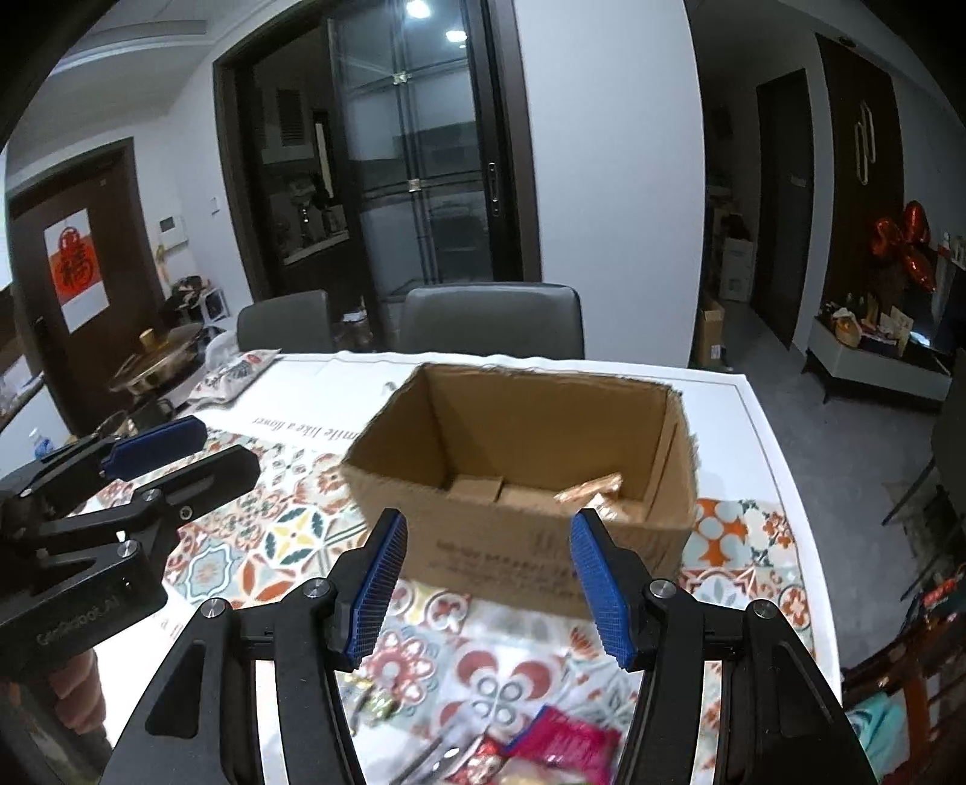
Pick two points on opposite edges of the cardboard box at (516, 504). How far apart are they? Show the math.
Physical size ≈ 19.9 cm
Edge pixels: (507, 604), (529, 372)
Size in pixels = sqrt((529 - 507)^2 + (604 - 372)^2) = 233 px
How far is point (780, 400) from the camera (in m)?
1.607
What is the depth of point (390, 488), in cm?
22.9
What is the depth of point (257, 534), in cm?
38.3
